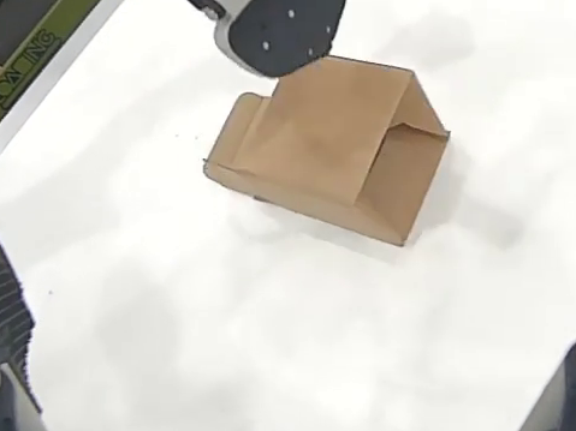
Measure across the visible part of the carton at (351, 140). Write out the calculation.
True size ≈ 13.7 cm
Opposite edges: (236, 101), (436, 170)
Apparent size = sqrt((436 - 236)^2 + (170 - 101)^2) = 212 px
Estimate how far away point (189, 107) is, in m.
0.50
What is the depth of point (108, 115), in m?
0.55
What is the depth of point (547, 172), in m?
0.34
